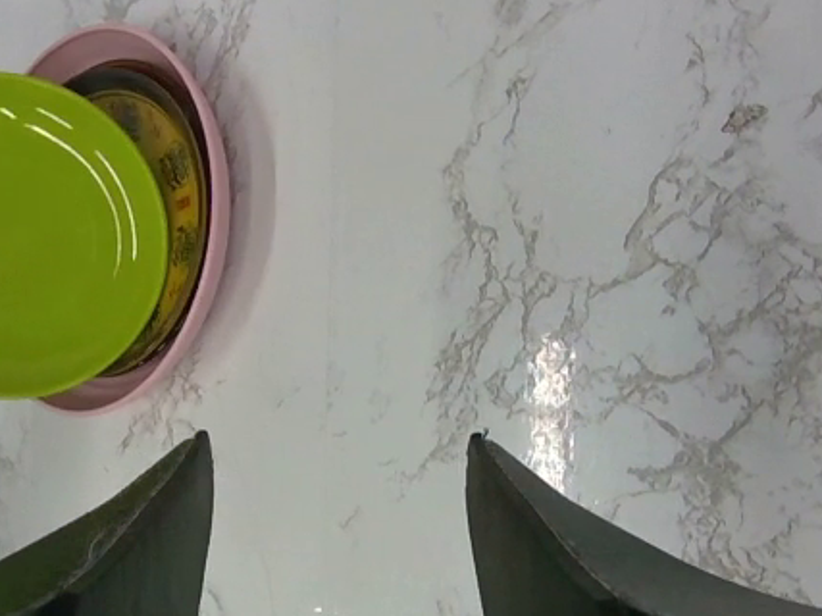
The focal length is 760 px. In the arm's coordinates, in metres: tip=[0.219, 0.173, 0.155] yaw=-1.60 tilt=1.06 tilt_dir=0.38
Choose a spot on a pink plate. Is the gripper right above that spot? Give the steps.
Pink plate: at (102, 43)
Spot straight below the gripper: (577, 427)
Gap right in the picture ~ -0.222 m
Gap up in the picture ~ 0.190 m
Picture right, in the arm's axes = (cos(yaw), sin(yaw)) = (cos(-1.60), sin(-1.60)) = (-0.029, -1.000)
Picture up, in the arm's axes = (-sin(yaw), cos(yaw)) = (1.000, -0.029)
Move = gap right * picture right + gap up * picture up = -0.222 * (-0.029, -1.000) + 0.190 * (1.000, -0.029) = (0.196, 0.216) m
New position = tip + move = (0.219, 0.173) + (0.196, 0.216) = (0.415, 0.389) m
Distance to move = sqrt(0.196**2 + 0.216**2) = 0.292 m
Lined up (within 0.02 m)? 0.292 >= 0.02, so no
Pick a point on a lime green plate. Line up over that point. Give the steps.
Lime green plate: at (41, 283)
Spot straight below the gripper: (577, 427)
Gap right in the picture ~ -0.244 m
Gap up in the picture ~ 0.068 m
Picture right, in the arm's axes = (cos(yaw), sin(yaw)) = (cos(-1.60), sin(-1.60)) = (-0.029, -1.000)
Picture up, in the arm's axes = (-sin(yaw), cos(yaw)) = (1.000, -0.029)
Move = gap right * picture right + gap up * picture up = -0.244 * (-0.029, -1.000) + 0.068 * (1.000, -0.029) = (0.075, 0.242) m
New position = tip + move = (0.219, 0.173) + (0.075, 0.242) = (0.294, 0.415) m
Distance to move = sqrt(0.075**2 + 0.242**2) = 0.253 m
Already lined up (within 0.02 m)? 0.253 >= 0.02, so no
